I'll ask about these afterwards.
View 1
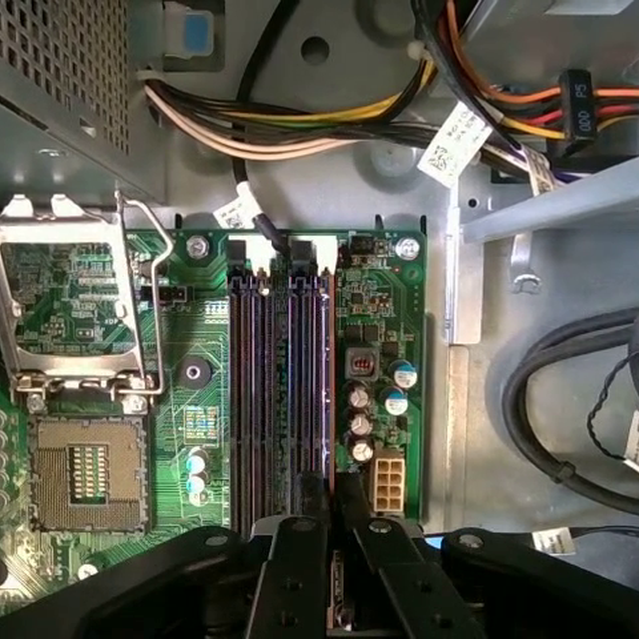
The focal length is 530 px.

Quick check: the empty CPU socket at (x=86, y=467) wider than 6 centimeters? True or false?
False.
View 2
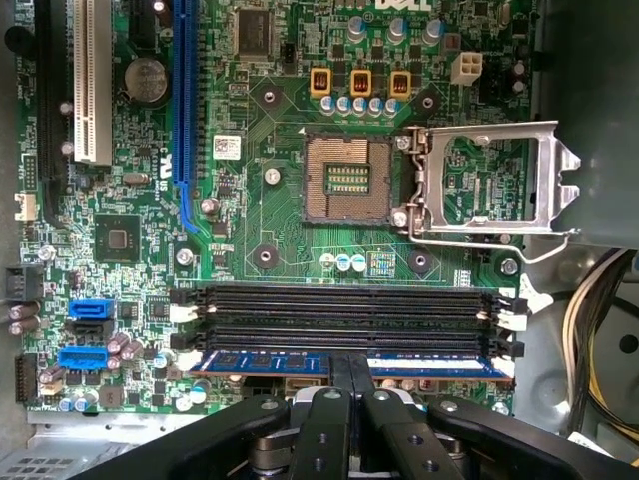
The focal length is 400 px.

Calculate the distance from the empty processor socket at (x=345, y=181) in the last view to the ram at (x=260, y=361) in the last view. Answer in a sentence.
The empty processor socket at (x=345, y=181) in the last view and the ram at (x=260, y=361) in the last view sit about 9.1 centimeters from each other.
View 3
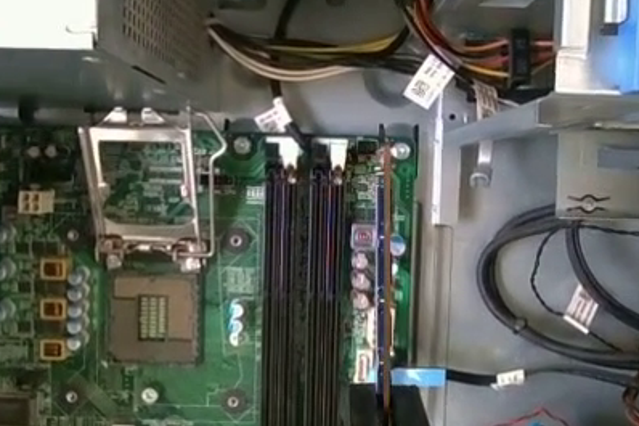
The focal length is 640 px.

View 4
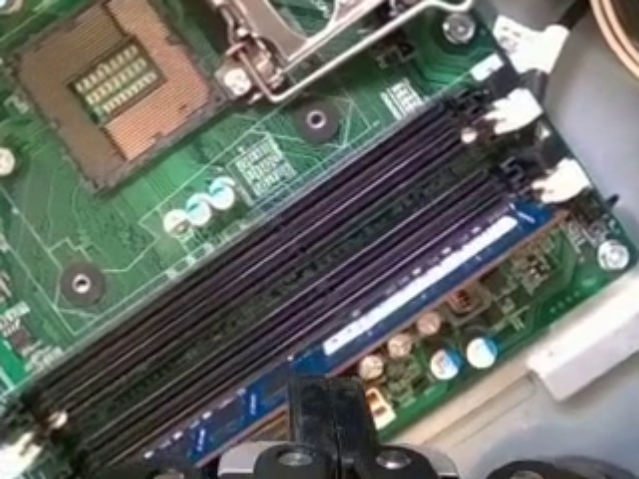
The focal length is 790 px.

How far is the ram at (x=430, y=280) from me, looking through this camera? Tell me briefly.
The ram at (x=430, y=280) is at a depth of 18.7 centimeters.
